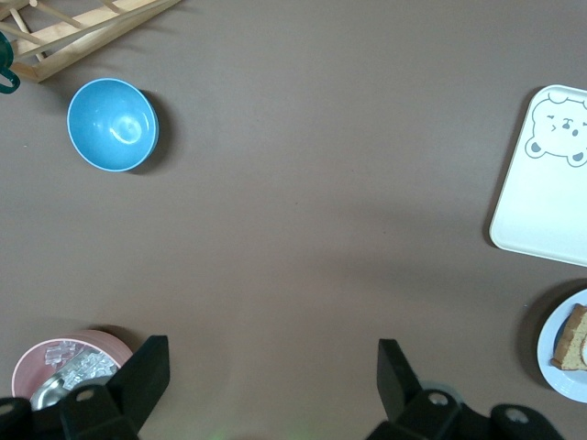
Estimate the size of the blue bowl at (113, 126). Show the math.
Actual span ≈ 13.6 cm
Edges: (81, 155), (143, 94)
Span in the image = √((143 − 81)² + (155 − 94)²) = 87 px
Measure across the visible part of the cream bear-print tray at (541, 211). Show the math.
Actual span ≈ 26.5 cm
Edges: (538, 93), (538, 256)
Span in the image = 256 − 93 = 163 px
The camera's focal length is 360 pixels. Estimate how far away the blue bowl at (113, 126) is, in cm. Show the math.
Depth = focal length × actual span ÷ span in the image = 360 × 13.6 ÷ 87 = 56.3 cm
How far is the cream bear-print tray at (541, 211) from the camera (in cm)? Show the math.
Depth = focal length × actual span ÷ span in the image = 360 × 26.5 ÷ 163 = 58.5 cm
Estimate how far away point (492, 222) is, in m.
0.59
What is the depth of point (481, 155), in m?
0.57
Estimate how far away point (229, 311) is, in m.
0.63
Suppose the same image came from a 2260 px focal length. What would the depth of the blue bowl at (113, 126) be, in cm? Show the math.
Depth = focal length × actual span ÷ span in the image = 2260 × 13.6 ÷ 87 = 353.3 cm
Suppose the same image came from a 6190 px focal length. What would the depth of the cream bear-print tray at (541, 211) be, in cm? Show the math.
Depth = focal length × actual span ÷ span in the image = 6190 × 26.5 ÷ 163 = 1006.3 cm
